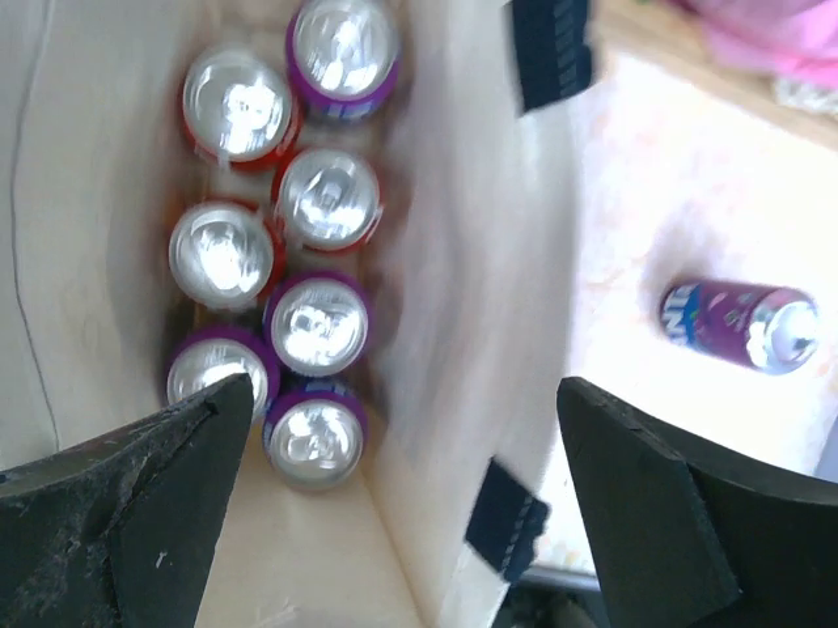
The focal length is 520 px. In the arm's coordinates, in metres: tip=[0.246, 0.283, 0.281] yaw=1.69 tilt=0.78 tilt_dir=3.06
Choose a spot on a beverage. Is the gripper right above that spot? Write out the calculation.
Beverage: at (327, 190)
Spot straight below the gripper: (358, 323)
Gap right in the image ≈ -0.017 m
Gap up in the image ≈ 0.074 m
Image right, in the arm's axes = (cos(yaw), sin(yaw)) = (cos(1.69), sin(1.69)) = (-0.119, 0.993)
Image up, in the arm's axes = (-sin(yaw), cos(yaw)) = (-0.993, -0.119)
Move = gap right * image right + gap up * image up = -0.017 * (-0.119, 0.993) + 0.074 * (-0.993, -0.119) = (-0.071, -0.026) m
Goal = tip + move = (0.246, 0.283) + (-0.071, -0.026) = (0.175, 0.257) m
Length of the move = sqrt((-0.071)^2 + (-0.026)^2) = 0.076 m
Lined up (within 0.02 m)? 0.076 >= 0.02, so no
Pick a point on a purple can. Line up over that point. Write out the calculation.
Purple can: at (316, 424)
Spot straight below the gripper: (358, 323)
Gap right in the image ≈ -0.025 m
Gap up in the image ≈ -0.060 m
Image right, in the arm's axes = (cos(yaw), sin(yaw)) = (cos(1.69), sin(1.69)) = (-0.119, 0.993)
Image up, in the arm's axes = (-sin(yaw), cos(yaw)) = (-0.993, -0.119)
Move = gap right * image right + gap up * image up = -0.025 * (-0.119, 0.993) + (-0.060) * (-0.993, -0.119) = (0.063, -0.018) m
Goal = tip + move = (0.246, 0.283) + (0.063, -0.018) = (0.309, 0.265) m
Length of the move = sqrt(0.063^2 + (-0.018)^2) = 0.066 m
Already lined up (within 0.02 m)? 0.066 >= 0.02, so no
